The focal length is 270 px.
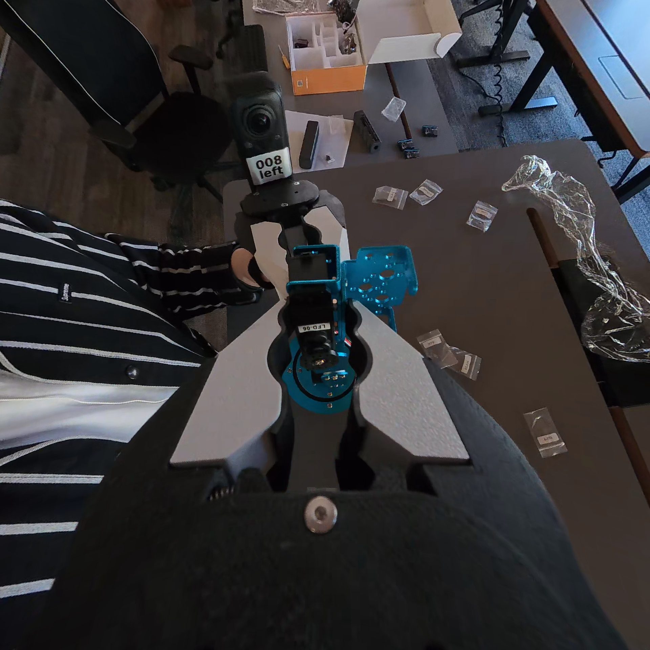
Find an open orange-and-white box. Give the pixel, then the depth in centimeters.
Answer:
(327, 60), 106.1 centimeters

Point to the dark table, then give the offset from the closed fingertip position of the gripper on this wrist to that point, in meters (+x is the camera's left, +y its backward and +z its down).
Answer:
(492, 351), offset (-0.277, -0.295, 0.057)

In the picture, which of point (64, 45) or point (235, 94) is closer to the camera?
point (235, 94)

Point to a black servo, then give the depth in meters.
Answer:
(311, 316), 0.124 meters

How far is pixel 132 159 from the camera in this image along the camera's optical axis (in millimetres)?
1342

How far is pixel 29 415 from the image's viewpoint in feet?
0.71

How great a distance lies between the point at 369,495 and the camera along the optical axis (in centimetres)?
5.3

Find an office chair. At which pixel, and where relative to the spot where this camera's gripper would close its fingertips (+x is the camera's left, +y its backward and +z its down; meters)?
(141, 105), offset (0.935, -1.235, -1.102)

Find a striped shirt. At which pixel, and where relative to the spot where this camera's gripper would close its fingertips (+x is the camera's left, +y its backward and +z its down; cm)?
[88, 299], offset (25.0, -13.6, -1.4)

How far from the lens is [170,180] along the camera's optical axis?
1332 millimetres

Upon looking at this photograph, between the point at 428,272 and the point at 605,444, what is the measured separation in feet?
1.20

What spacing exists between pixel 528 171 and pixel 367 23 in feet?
3.68

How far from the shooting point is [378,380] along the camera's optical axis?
85mm

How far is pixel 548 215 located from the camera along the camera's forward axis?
518 mm

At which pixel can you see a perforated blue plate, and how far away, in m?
[380,278], 0.132 m

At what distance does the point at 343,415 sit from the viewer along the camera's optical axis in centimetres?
42.2

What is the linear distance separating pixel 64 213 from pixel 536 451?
104.24 inches

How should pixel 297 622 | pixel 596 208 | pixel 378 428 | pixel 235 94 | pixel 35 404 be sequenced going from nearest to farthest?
pixel 297 622, pixel 378 428, pixel 235 94, pixel 35 404, pixel 596 208

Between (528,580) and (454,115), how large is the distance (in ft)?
8.78

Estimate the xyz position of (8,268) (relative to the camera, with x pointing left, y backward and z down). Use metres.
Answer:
(0.282, -0.243, -0.050)

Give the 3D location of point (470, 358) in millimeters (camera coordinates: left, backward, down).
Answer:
(-237, -443, 55)

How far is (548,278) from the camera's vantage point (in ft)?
1.58

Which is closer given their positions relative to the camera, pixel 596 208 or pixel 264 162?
pixel 264 162
